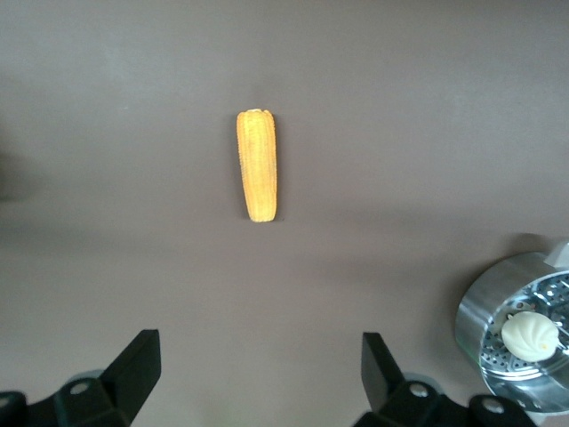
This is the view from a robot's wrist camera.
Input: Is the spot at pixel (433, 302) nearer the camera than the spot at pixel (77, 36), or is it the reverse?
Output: The spot at pixel (77, 36).
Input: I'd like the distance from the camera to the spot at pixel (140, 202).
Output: Roughly 51.3 cm.
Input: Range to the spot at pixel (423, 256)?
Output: Roughly 54.1 cm.
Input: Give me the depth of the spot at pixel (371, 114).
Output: Roughly 48.7 cm.
